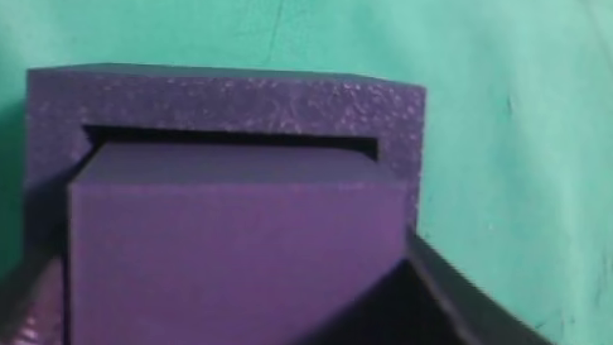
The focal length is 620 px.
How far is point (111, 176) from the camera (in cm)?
10.2
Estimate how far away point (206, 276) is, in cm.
9.8
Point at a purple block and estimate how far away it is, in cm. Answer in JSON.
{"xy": [216, 253], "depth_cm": 9.8}
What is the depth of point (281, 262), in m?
0.099
